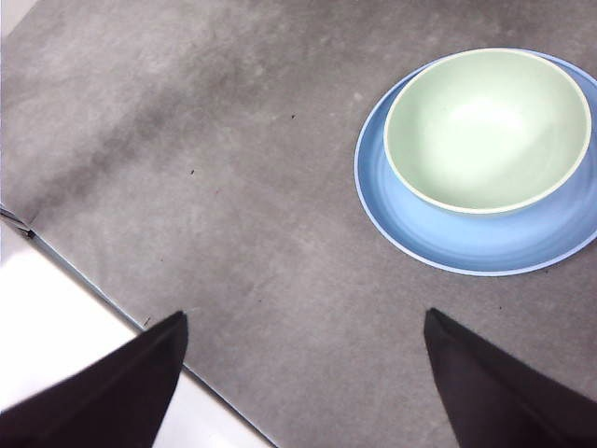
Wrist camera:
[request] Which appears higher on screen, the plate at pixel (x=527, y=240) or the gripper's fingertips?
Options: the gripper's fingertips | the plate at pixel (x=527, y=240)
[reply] the plate at pixel (x=527, y=240)
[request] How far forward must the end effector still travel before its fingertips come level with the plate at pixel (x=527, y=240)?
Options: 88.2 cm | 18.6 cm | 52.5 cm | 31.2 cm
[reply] 18.6 cm
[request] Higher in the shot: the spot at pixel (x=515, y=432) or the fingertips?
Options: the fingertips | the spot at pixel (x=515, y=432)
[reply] the fingertips
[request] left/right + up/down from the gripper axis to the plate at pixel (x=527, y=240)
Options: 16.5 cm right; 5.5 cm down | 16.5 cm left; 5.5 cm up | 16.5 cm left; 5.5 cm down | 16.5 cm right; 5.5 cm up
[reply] 16.5 cm right; 5.5 cm down
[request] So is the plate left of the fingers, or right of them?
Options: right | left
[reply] right
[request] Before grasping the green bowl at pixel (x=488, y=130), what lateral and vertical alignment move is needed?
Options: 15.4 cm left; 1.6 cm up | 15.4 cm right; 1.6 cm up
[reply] 15.4 cm right; 1.6 cm up
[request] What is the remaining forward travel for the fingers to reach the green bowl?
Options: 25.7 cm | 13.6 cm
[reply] 25.7 cm
